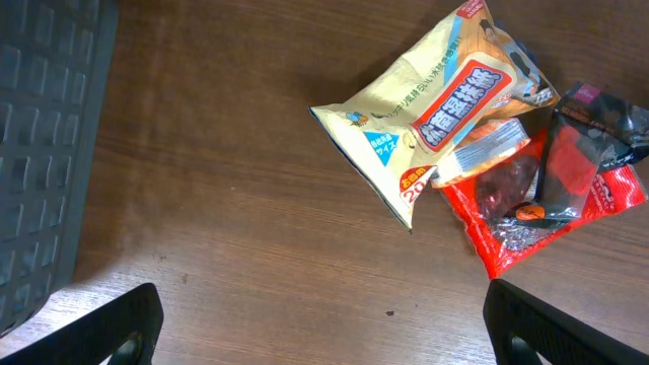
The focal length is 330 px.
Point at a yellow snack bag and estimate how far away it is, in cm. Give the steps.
Location: (464, 79)
Edges: (358, 171), (514, 43)
Apparent size = √((514 - 358)² + (171 - 43)²) = 202 px
True size ≈ 17.8 cm
Distance = focal length × true size / apparent size = 330 × 17.8 / 202 = 29.1 cm
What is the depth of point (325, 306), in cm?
34.1
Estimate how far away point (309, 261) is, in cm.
33.8
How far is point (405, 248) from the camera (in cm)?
33.6
